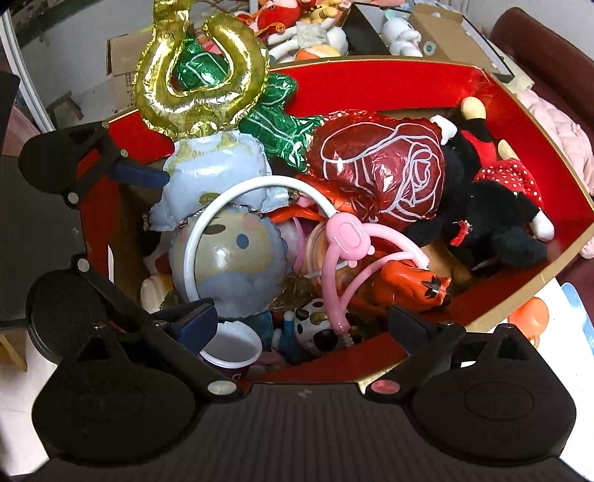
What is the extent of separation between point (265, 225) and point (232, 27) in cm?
19.6

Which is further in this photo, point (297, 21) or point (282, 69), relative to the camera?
point (297, 21)

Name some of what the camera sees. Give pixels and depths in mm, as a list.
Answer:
- pale blue face balloon (230, 259): 203 mm
- red rose balloon (378, 166): 220 mm
- gold foil balloon (200, 99): 220 mm
- orange toy (527, 315): 288 mm
- pink-and-white headband (345, 237): 215 mm
- black mouse plush (483, 207): 225 mm

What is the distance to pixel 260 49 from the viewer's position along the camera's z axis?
0.214 m

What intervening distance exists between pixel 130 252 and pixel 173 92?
168 millimetres

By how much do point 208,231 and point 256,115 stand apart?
0.123 m

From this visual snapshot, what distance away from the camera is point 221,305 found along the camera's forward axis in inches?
7.99

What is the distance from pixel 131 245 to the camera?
10.29 inches

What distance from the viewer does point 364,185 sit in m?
0.229

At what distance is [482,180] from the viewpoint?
24.5 cm

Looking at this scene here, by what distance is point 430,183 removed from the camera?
0.736 ft

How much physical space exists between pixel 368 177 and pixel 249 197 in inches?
3.94

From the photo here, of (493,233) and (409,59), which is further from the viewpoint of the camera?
(409,59)

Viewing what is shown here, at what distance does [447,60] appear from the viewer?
266mm

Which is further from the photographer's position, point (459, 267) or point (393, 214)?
point (459, 267)

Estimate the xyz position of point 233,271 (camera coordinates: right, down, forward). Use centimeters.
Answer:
(-4.8, 2.3, 20.4)

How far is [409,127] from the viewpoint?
0.231m

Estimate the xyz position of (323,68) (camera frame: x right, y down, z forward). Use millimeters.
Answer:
(27, -183, 253)
